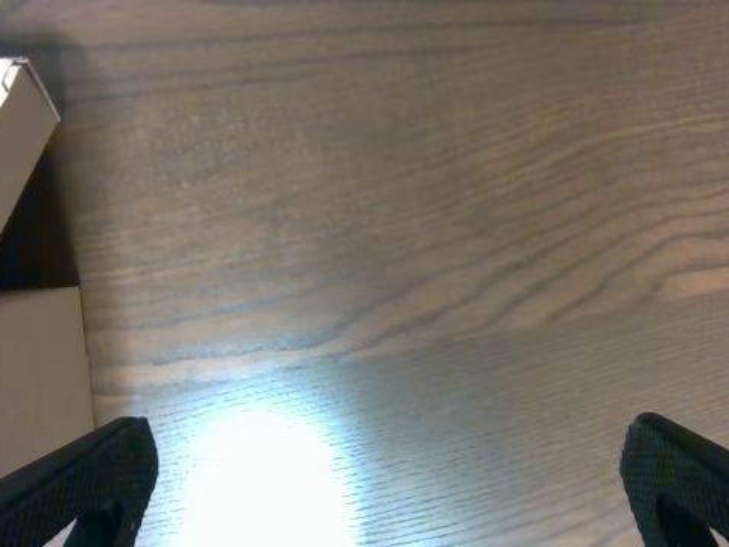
(1) Compute the depth of the box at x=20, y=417 in camera coordinates.
Solution: 26.3 centimeters
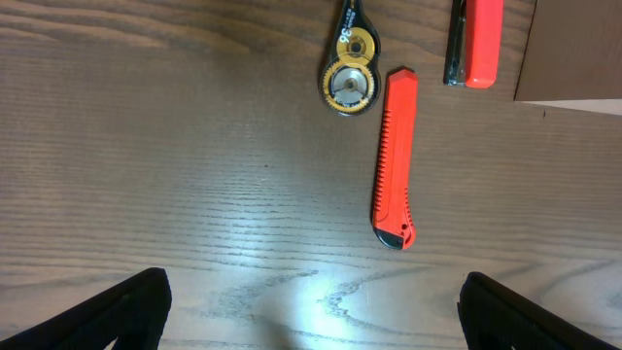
(2) Compute the depth of the red utility knife at x=392, y=222 in camera coordinates.
Solution: 26.6 centimeters
